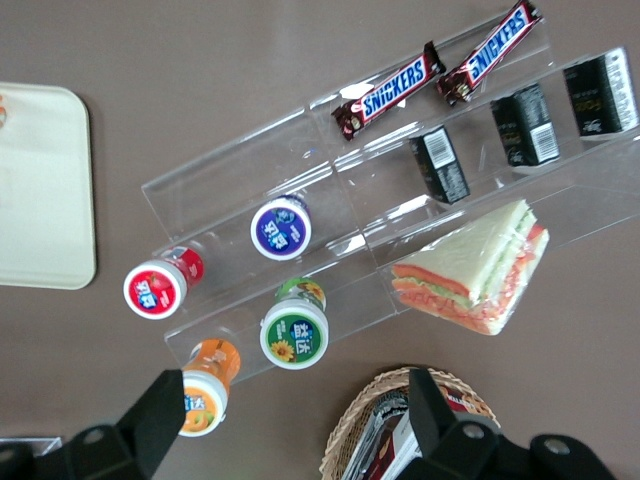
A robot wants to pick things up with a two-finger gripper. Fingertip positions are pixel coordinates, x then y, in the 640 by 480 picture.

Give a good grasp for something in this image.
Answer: [[412, 176], [458, 154]]

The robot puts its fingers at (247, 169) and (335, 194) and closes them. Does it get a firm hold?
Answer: No

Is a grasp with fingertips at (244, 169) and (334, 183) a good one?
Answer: No

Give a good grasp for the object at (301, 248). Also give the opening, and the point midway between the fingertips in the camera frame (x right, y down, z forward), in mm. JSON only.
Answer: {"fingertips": [[248, 222], [319, 234]], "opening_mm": 72, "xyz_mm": [-40, -12, 382]}

